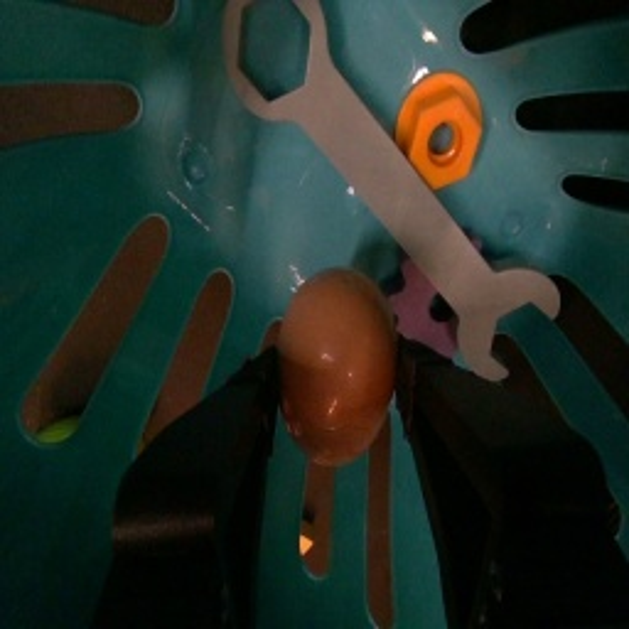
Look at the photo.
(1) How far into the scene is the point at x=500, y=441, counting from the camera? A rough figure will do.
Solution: 8 cm.
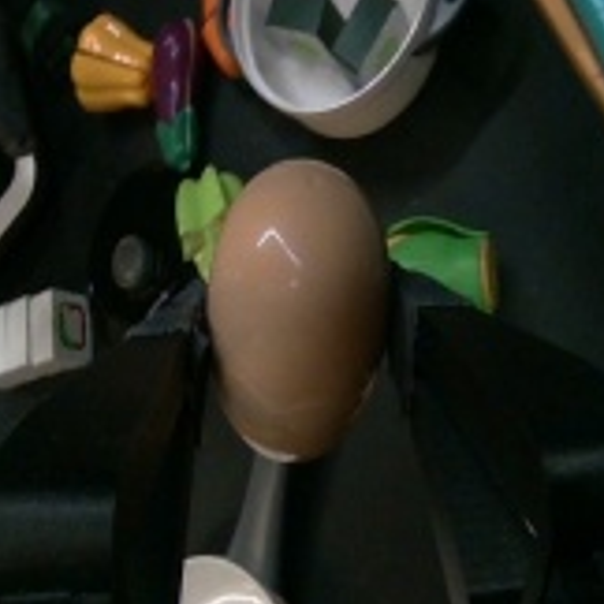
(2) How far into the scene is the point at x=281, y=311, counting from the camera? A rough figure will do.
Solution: 11 cm.
